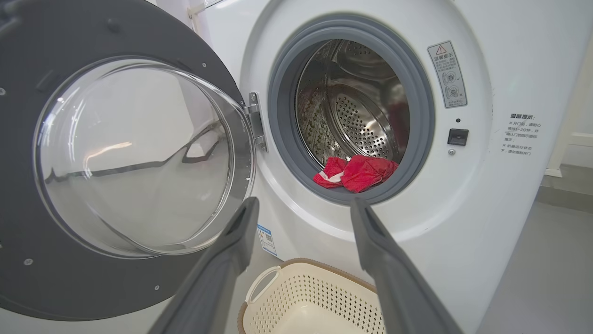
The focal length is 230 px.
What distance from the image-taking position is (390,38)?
1.044 feet

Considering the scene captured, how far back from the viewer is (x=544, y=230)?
0.721m

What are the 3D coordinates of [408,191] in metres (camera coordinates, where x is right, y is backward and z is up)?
(0.185, -0.380, -0.041)

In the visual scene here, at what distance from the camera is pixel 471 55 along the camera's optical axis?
0.874 ft

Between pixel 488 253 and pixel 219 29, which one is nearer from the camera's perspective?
pixel 488 253

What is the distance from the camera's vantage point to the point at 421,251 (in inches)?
14.93

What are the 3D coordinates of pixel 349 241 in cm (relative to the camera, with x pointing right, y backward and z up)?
(11.2, -47.9, -15.8)

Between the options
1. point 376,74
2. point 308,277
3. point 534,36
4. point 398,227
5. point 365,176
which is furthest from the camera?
point 376,74

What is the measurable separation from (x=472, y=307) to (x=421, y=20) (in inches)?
17.41

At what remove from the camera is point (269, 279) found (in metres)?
0.536

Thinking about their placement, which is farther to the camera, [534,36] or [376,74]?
[376,74]

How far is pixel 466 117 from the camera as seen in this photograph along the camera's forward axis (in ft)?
0.964

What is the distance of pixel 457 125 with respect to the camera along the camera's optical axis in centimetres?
30.4

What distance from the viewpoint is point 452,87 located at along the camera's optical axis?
0.293 m

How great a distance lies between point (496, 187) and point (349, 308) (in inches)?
16.21

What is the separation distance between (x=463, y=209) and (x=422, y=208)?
6.5cm

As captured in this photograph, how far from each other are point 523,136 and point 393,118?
0.472m
